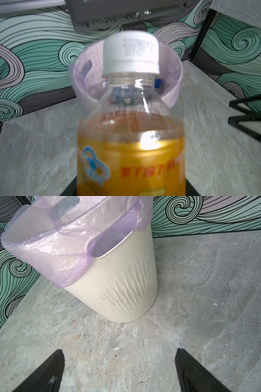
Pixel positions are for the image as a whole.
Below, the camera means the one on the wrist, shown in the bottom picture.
fingertips → the pink bag at (69, 249) (cm):
12
